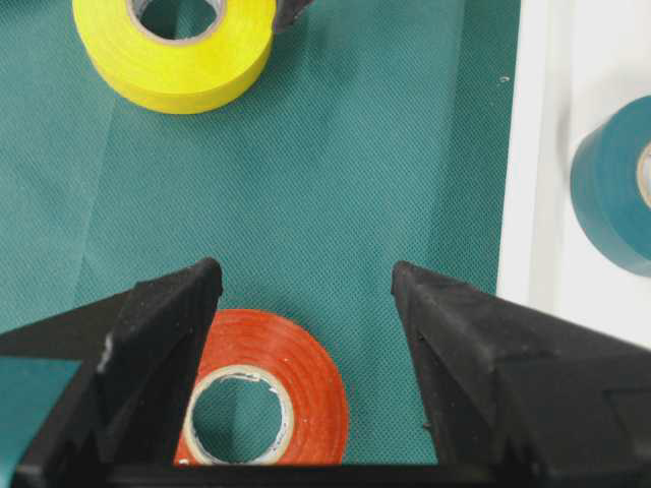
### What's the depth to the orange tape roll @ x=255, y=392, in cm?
24.1 centimeters

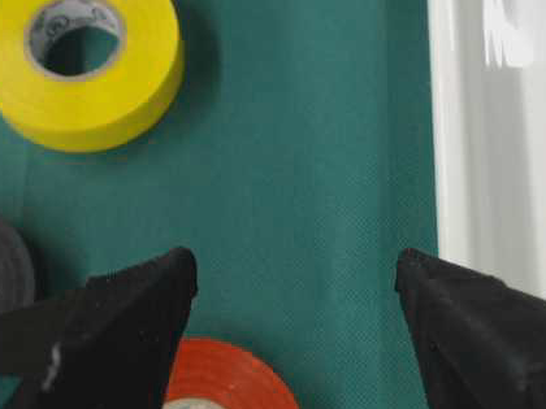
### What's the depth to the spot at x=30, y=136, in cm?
30.5 centimeters

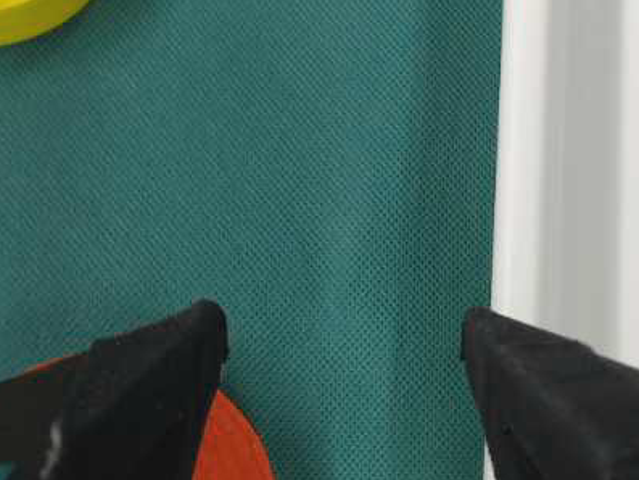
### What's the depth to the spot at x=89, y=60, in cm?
26.0 centimeters

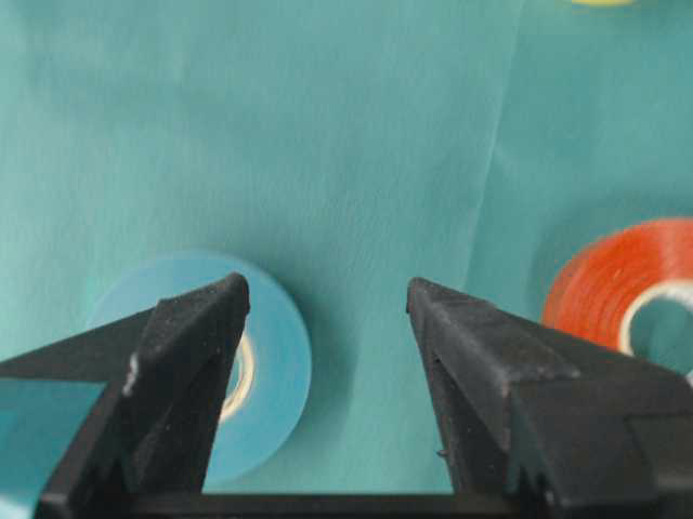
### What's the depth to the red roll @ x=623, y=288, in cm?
21.3 centimeters

